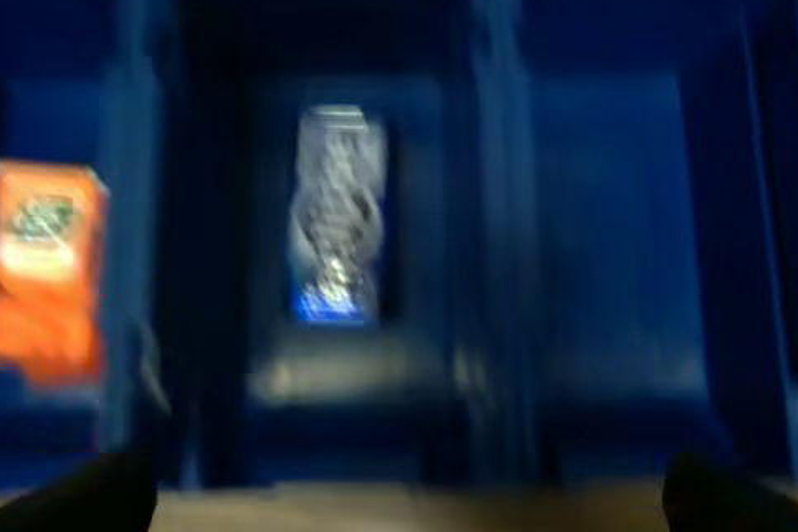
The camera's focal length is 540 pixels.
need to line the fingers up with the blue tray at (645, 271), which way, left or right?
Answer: right
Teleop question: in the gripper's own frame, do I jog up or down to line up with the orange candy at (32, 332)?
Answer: down
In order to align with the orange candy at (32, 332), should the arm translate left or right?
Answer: left
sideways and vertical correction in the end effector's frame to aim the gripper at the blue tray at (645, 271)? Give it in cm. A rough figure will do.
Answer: right 9 and down 3
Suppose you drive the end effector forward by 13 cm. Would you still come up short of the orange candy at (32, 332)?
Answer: no
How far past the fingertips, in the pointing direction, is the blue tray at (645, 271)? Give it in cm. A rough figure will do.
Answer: 12
